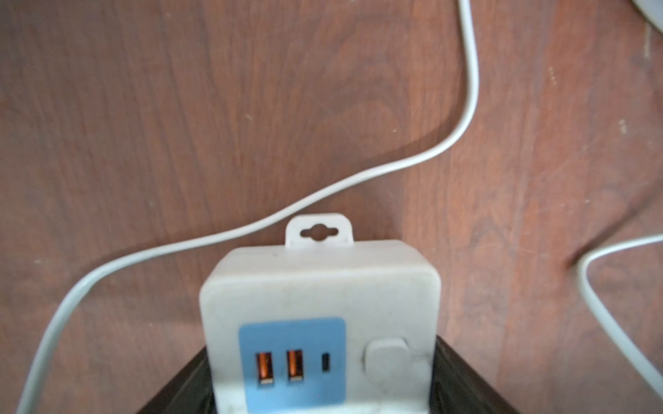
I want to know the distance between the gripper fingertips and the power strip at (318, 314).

Roughly 3.6 cm.

